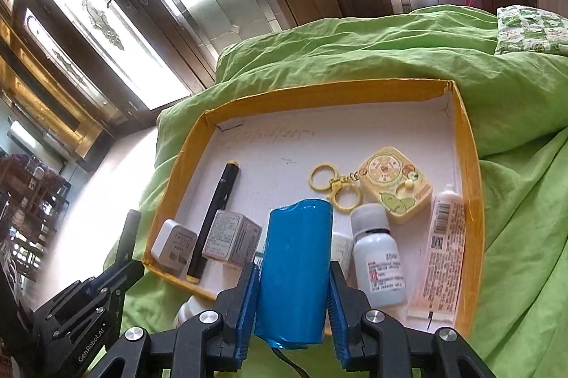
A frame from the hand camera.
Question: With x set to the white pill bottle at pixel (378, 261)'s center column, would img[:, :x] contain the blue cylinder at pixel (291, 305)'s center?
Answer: yes

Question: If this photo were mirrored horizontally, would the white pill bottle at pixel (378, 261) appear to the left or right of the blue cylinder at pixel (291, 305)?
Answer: left

